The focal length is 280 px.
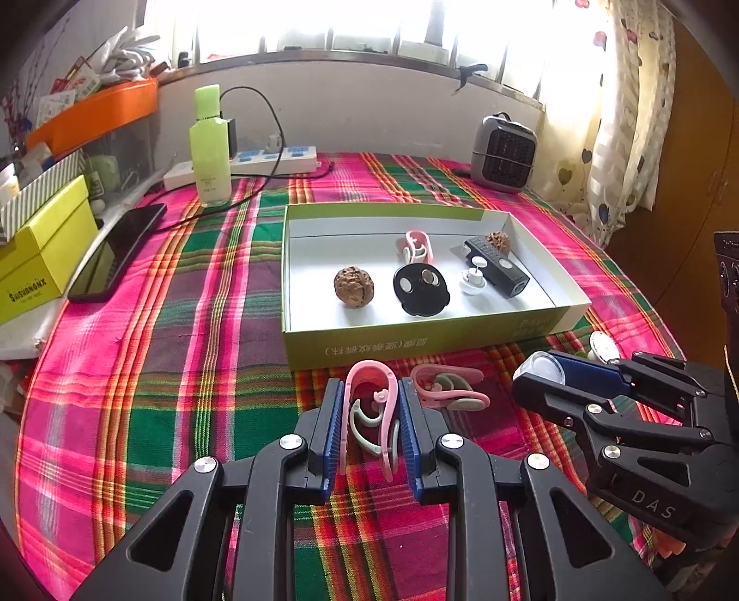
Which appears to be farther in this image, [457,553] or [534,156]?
[534,156]

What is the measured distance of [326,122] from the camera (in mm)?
496

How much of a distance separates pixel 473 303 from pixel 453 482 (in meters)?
0.174

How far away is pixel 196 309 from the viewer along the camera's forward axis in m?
0.185

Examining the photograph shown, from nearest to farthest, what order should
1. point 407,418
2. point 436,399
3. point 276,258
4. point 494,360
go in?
point 407,418 < point 436,399 < point 494,360 < point 276,258

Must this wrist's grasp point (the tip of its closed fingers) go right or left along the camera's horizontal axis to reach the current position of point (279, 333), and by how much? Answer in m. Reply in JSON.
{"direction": "left", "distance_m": 0.059}

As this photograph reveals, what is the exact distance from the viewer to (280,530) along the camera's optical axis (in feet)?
0.151

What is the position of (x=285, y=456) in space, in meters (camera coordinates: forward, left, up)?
(0.071, 0.024, -0.040)

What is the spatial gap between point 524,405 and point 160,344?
0.232 m

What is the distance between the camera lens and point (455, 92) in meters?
0.485

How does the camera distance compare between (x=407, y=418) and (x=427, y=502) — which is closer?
(x=427, y=502)

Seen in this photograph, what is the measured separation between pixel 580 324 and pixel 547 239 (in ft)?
0.546

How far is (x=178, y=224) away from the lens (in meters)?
0.258

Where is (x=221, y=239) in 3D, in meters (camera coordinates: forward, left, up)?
(0.248, 0.146, 0.074)

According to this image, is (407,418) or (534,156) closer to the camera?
(407,418)

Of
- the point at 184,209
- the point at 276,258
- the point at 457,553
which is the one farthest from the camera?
the point at 184,209

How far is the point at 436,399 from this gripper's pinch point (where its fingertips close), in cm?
4.0

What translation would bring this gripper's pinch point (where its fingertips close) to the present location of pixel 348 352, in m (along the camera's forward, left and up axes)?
(0.026, 0.011, 0.014)

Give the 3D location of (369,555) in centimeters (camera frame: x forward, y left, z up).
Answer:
(9.7, 0.0, -11.2)

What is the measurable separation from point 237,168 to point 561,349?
45.9 centimetres

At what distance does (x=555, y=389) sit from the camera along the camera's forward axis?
0.110m

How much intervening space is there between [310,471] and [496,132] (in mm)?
503

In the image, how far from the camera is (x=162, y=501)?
0.151 feet

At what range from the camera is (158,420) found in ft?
0.413

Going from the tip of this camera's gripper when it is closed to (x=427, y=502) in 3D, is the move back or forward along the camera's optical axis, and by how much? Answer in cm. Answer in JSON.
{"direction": "back", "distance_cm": 6.5}

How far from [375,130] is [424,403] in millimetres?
594

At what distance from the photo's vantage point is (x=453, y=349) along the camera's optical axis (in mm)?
181
